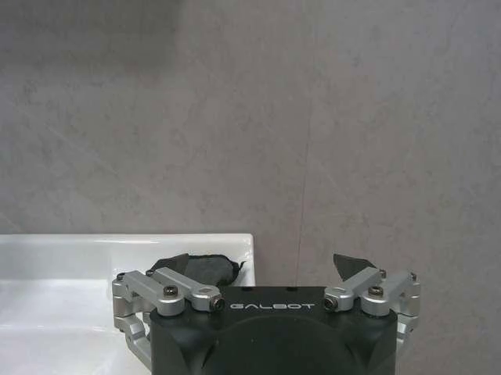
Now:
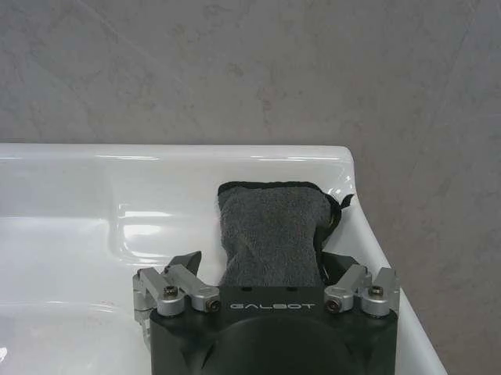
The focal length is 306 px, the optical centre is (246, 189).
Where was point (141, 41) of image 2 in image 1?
[134, 181]
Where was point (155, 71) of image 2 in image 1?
[140, 195]
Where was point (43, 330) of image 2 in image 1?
[64, 341]
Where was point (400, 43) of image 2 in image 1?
[269, 179]
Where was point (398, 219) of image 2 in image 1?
[296, 280]
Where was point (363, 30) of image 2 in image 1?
[248, 174]
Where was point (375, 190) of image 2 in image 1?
[276, 260]
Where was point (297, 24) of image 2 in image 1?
[213, 172]
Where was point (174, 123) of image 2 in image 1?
[150, 222]
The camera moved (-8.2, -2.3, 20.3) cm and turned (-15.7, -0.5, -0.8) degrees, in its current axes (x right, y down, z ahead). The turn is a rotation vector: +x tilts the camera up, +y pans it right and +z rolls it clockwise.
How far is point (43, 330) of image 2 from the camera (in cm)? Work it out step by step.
Same point in image 1: (64, 341)
Lens distortion: small
Corrected for the turn = (64, 341) rotated by (15.7, 0.5, 0.8) degrees = (82, 244)
Parallax in y = 244 - 330 = -86 px
Pixels from centre = 244 - 189 = 55 px
Depth = (focal length * move down - pixels from centre * move ahead) / parallax = (306 * (-2.3) - 55 * 20.3) / (-86) = (-703.8 - 1116.5) / (-86) = -1820.3 / (-86) = 21.2 cm
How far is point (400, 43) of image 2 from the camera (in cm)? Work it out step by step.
Same point in image 1: (269, 179)
Lens distortion: small
Corrected for the turn = (269, 179) rotated by (15.7, 0.5, 0.8) degrees = (274, 92)
Parallax in x = 274 - 400 = -126 px
Pixels from centre = 274 - 246 = 28 px
Depth = (focal length * move right - pixels from centre * move ahead) / parallax = (306 * (-8.2) - 28 * 20.3) / (-126) = (-2509.2 - 568.4) / (-126) = -3077.6 / (-126) = 24.4 cm
